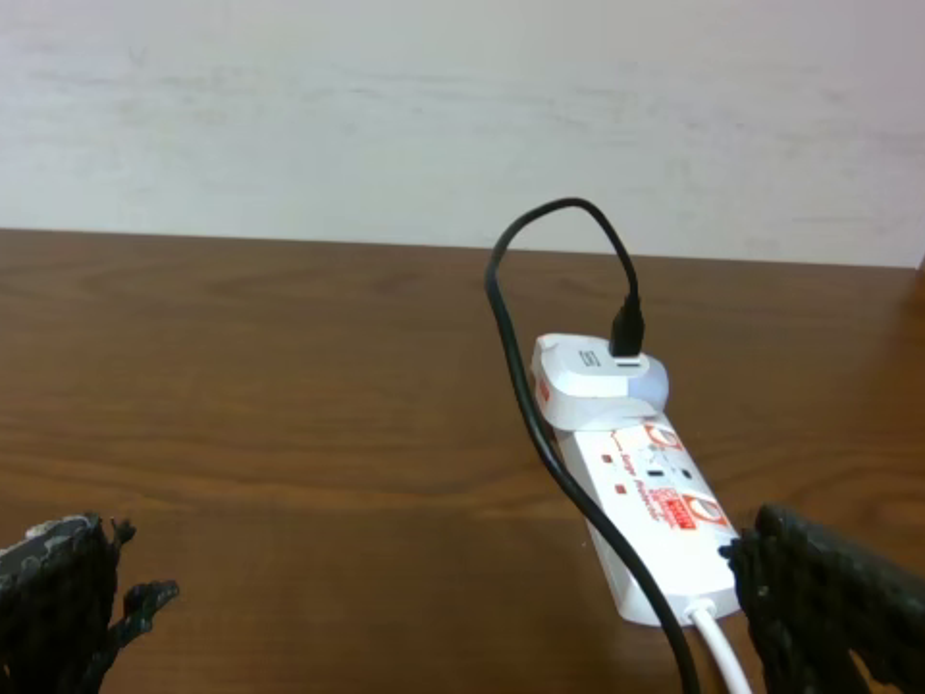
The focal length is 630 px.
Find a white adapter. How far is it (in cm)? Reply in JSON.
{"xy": [600, 394], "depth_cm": 33.4}
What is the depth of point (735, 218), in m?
0.624
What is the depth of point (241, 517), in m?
0.310
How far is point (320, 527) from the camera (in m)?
0.307
